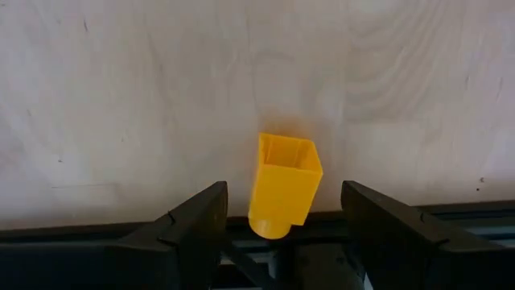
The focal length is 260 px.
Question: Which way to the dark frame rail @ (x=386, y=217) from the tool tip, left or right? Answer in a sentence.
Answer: The dark frame rail @ (x=386, y=217) is positioned to the gripper's right.

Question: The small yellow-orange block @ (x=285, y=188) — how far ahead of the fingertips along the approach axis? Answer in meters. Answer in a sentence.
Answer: Along the gripper's pointing direction, the small yellow-orange block @ (x=285, y=188) lies ahead of the fingertips by 0.008 m.

